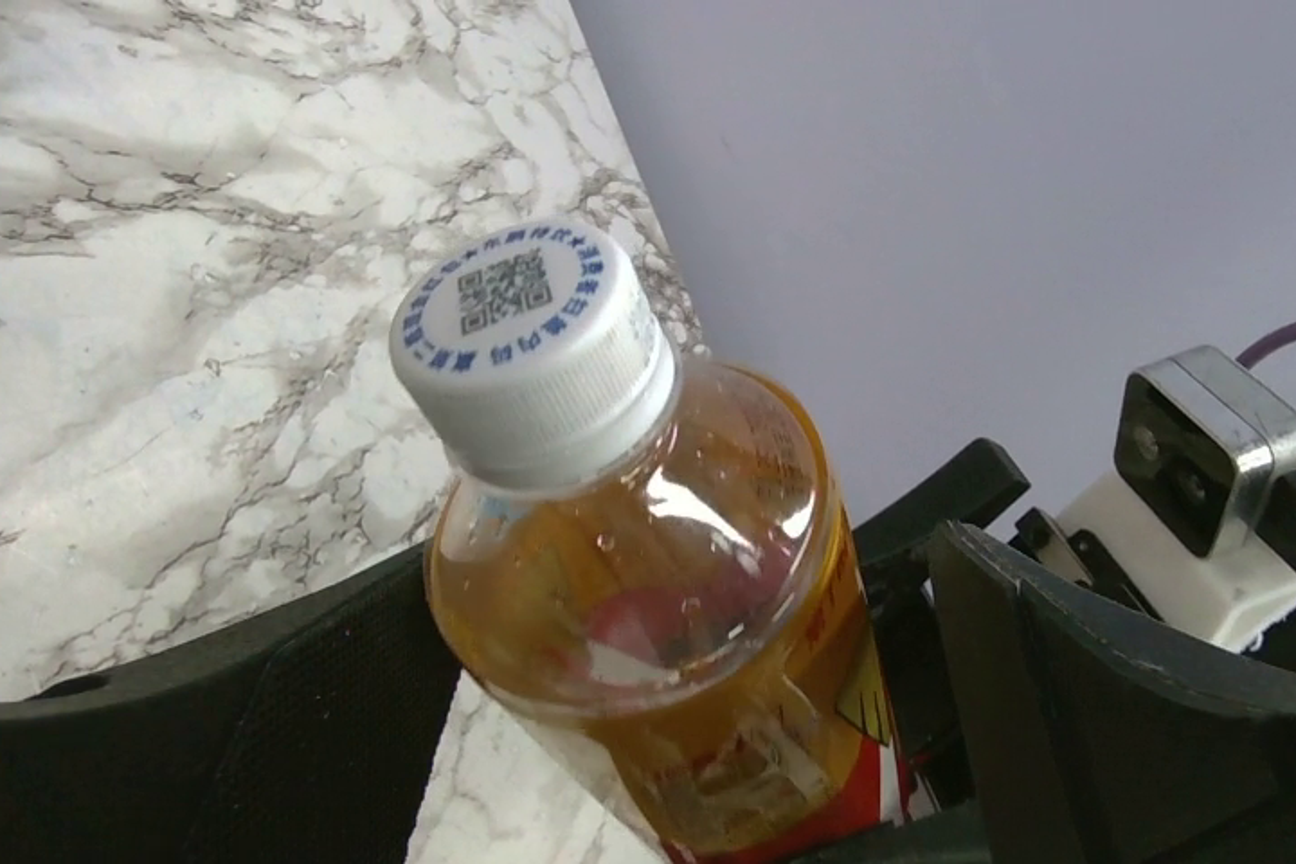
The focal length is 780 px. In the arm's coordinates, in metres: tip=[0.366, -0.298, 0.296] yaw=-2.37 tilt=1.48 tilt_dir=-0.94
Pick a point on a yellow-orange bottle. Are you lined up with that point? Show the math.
Yellow-orange bottle: pixel (648, 593)
Going straight down, the gripper lands at: (65, 706)
Offset right in the image ≈ -0.038 m (measured parallel to the ground, though from here the point appears right of the landing spot)
Offset up in the image ≈ -0.025 m (measured parallel to the ground, though from here the point appears above the landing spot)
Image right, in the arm's axes = (cos(yaw), sin(yaw)) = (cos(-2.37), sin(-2.37)) = (-0.717, -0.697)
Image up, in the arm's axes = (-sin(yaw), cos(yaw)) = (0.697, -0.717)
Move = offset right × image right + offset up × image up = -0.038 × (-0.717, -0.697) + (-0.025) × (0.697, -0.717) = (0.010, 0.044) m
Goal = tip + move = (0.366, -0.298) + (0.010, 0.044) = (0.376, -0.254) m
Length of the move = √(0.010² + 0.044²) = 0.045 m
Lined up (within 0.02 m)? 0.045 ≥ 0.02, so no
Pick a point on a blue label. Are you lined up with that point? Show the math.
Blue label: pixel (441, 359)
Going straight down, the gripper lands at: (65, 706)
Offset right in the image ≈ -0.073 m (measured parallel to the ground, though from here the point appears right of the landing spot)
Offset up in the image ≈ -0.009 m (measured parallel to the ground, though from here the point appears above the landing spot)
Image right, in the arm's axes = (cos(yaw), sin(yaw)) = (cos(-2.37), sin(-2.37)) = (-0.717, -0.697)
Image up, in the arm's axes = (-sin(yaw), cos(yaw)) = (0.697, -0.717)
Move = offset right × image right + offset up × image up = -0.073 × (-0.717, -0.697) + (-0.009) × (0.697, -0.717) = (0.046, 0.057) m
Goal = tip + move = (0.366, -0.298) + (0.046, 0.057) = (0.412, -0.241) m
Length of the move = √(0.046² + 0.057²) = 0.073 m
Lined up (within 0.02 m)? 0.073 ≥ 0.02, so no
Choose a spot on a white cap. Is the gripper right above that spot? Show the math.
White cap: pixel (531, 350)
Going straight down, the gripper lands at: (65, 706)
Offset right in the image ≈ -0.069 m (measured parallel to the ground, though from here the point appears right of the landing spot)
Offset up in the image ≈ -0.009 m (measured parallel to the ground, though from here the point appears above the landing spot)
Image right, in the arm's axes = (cos(yaw), sin(yaw)) = (cos(-2.37), sin(-2.37)) = (-0.717, -0.697)
Image up, in the arm's axes = (-sin(yaw), cos(yaw)) = (0.697, -0.717)
Move = offset right × image right + offset up × image up = -0.069 × (-0.717, -0.697) + (-0.009) × (0.697, -0.717) = (0.043, 0.055) m
Goal = tip + move = (0.366, -0.298) + (0.043, 0.055) = (0.409, -0.243) m
Length of the move = √(0.043² + 0.055²) = 0.070 m
Lined up (within 0.02 m)? 0.070 ≥ 0.02, so no
